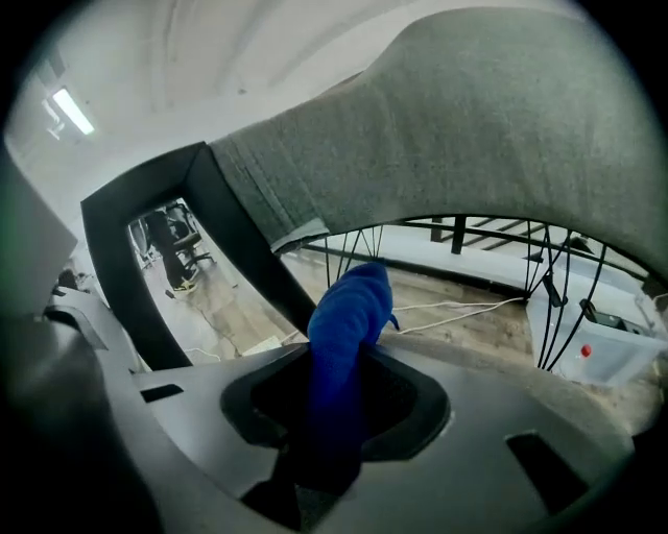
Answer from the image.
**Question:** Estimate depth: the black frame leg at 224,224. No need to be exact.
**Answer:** 11 cm

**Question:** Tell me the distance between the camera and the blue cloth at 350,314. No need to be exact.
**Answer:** 10 cm

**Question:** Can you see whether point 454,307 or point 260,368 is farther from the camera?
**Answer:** point 454,307

